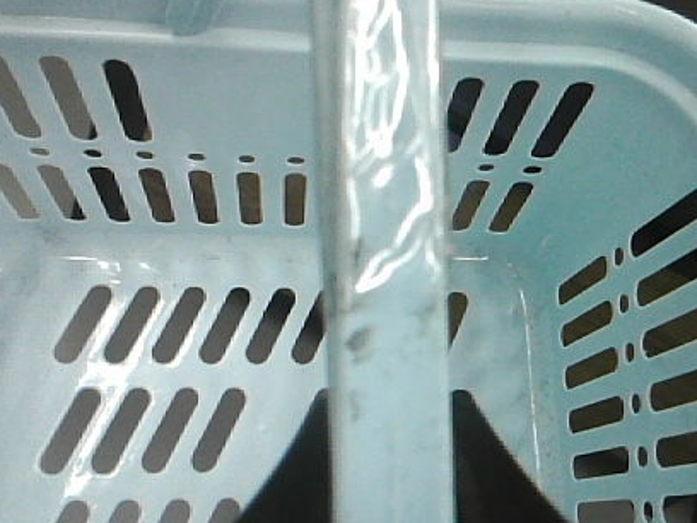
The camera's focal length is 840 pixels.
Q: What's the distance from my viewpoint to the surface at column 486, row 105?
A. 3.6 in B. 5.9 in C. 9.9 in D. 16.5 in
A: C
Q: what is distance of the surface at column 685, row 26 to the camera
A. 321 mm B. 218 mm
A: B
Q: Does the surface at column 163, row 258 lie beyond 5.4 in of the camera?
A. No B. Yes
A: B
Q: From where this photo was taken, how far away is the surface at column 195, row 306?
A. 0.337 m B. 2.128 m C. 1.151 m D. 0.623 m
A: A
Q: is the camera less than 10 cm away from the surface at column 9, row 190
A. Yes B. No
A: B
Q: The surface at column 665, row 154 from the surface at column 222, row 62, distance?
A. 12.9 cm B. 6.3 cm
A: A
